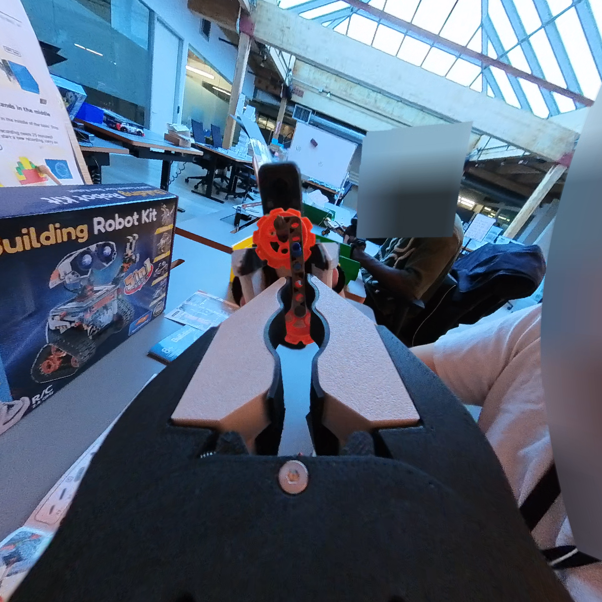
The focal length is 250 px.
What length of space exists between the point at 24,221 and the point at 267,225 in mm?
214

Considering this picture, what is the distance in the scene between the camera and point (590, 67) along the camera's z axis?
4542mm

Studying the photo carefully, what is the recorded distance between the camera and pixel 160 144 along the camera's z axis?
2.277 metres

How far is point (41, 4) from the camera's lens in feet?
10.026

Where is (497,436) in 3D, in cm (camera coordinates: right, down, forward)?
(24.7, 17.0, 31.7)

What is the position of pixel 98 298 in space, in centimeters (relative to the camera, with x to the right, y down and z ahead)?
(-25.1, -0.3, 31.3)

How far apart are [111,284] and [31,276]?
0.318 ft

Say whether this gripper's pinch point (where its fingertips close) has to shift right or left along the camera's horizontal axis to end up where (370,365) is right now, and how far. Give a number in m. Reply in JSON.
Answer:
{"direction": "right", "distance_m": 0.022}

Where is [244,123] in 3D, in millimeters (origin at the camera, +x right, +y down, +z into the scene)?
(-286, -892, 1270)

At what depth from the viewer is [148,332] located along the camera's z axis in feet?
1.438

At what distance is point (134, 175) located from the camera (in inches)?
154.71

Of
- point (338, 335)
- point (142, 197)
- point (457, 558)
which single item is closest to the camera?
point (457, 558)

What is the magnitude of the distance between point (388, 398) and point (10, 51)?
51.1 centimetres

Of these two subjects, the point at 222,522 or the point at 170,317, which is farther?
the point at 170,317

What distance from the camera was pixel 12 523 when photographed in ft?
0.698

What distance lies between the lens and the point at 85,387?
325mm

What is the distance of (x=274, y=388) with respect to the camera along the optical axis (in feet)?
0.239

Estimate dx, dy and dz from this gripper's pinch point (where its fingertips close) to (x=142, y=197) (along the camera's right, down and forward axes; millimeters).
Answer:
(-209, -122, 181)

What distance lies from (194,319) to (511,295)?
112.5cm

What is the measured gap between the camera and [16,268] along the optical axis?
212mm

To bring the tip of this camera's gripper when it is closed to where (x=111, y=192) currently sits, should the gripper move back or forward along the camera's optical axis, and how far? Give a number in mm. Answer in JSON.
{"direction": "forward", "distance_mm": 155}

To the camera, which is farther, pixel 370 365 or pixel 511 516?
pixel 370 365

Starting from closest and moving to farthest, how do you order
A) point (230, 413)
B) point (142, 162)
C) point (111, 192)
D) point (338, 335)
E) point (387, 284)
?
1. point (230, 413)
2. point (338, 335)
3. point (111, 192)
4. point (387, 284)
5. point (142, 162)

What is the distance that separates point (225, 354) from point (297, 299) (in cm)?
6.3

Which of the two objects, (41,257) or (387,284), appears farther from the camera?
(387,284)

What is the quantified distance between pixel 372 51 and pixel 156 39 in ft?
13.460

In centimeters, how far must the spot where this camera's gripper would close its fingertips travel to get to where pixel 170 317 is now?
42.1
